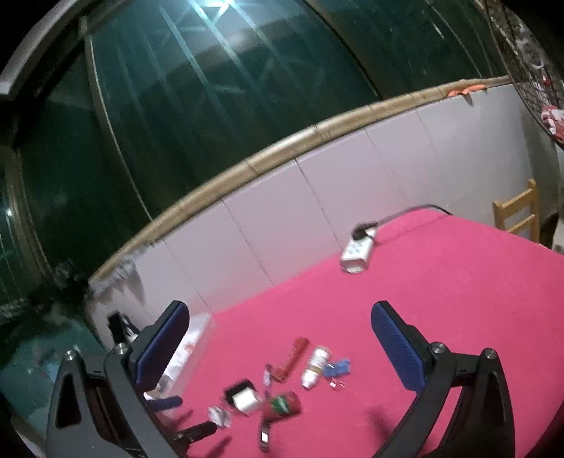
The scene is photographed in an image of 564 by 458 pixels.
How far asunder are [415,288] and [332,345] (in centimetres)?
14.8

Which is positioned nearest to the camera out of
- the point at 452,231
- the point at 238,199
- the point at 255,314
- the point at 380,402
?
the point at 380,402

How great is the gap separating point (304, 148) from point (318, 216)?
6.93 inches

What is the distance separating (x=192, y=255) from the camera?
0.522m

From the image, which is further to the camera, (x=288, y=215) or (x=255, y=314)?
(x=288, y=215)

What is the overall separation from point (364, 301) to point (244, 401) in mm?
234

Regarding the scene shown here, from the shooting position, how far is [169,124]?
24.55 inches

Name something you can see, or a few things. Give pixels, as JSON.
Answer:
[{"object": "wooden chair", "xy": [518, 211]}]

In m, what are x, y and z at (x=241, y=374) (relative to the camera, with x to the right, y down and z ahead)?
(-0.062, 0.222, 0.298)

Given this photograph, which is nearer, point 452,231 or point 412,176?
point 452,231

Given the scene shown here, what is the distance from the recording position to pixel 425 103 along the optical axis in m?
0.464

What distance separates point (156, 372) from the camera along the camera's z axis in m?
0.068

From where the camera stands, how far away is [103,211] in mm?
603

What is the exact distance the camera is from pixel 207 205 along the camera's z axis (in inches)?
20.95

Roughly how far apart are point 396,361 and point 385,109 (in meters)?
0.628

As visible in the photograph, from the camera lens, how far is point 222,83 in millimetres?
599

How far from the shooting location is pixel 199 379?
1.063 ft

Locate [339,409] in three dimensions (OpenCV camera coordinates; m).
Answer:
(0.064, 0.186, 0.173)
